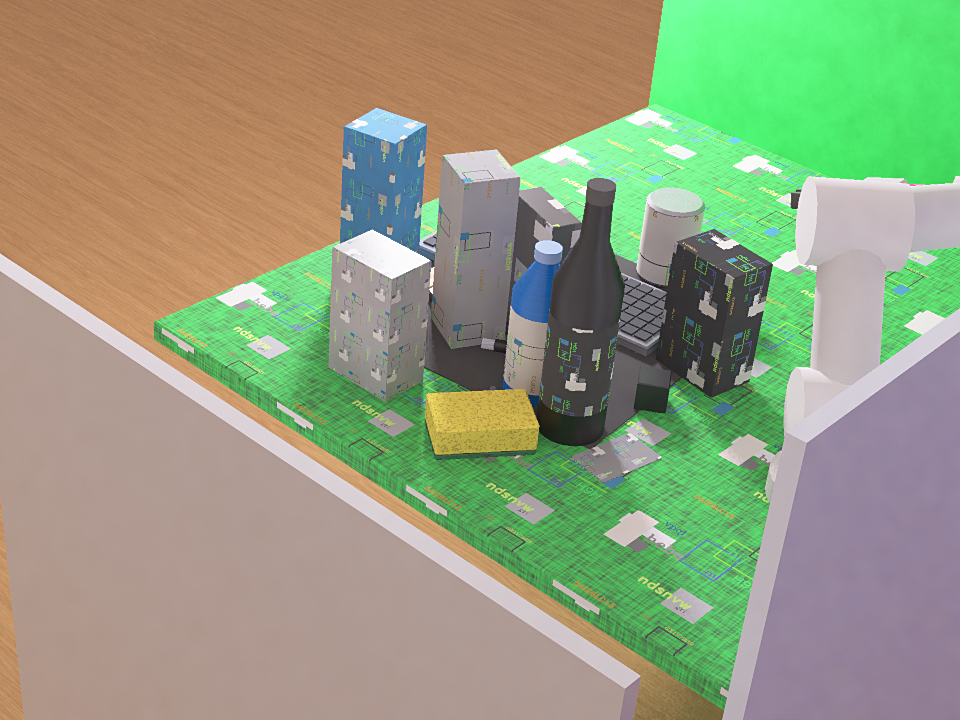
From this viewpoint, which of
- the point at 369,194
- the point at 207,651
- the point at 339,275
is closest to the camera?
the point at 207,651

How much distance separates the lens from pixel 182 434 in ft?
5.109

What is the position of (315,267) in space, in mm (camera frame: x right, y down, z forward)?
(-208, -117, 2070)

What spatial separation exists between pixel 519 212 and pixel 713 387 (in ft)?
0.987

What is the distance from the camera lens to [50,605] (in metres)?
1.902

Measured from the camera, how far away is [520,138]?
4.152m

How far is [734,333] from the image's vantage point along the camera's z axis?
1.853 metres

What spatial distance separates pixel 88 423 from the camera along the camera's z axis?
66.00 inches

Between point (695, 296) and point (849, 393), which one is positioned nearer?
point (849, 393)

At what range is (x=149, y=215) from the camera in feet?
12.052

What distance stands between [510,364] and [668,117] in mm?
833

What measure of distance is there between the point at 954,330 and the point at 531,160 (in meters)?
0.997

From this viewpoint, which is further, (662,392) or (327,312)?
(327,312)

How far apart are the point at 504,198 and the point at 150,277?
1.764m

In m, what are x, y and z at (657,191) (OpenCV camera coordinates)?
(0.225, -0.213, 2.073)

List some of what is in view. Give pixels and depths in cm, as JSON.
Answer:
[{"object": "block", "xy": [652, 389], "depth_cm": 183.8}]

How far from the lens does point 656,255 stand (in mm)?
2066

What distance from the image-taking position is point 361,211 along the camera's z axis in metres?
1.996
